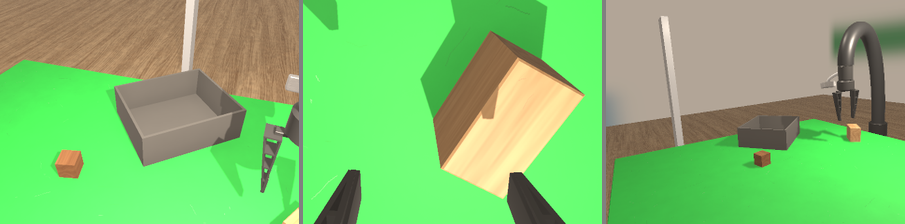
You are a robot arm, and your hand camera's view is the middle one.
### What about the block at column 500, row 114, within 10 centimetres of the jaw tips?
yes

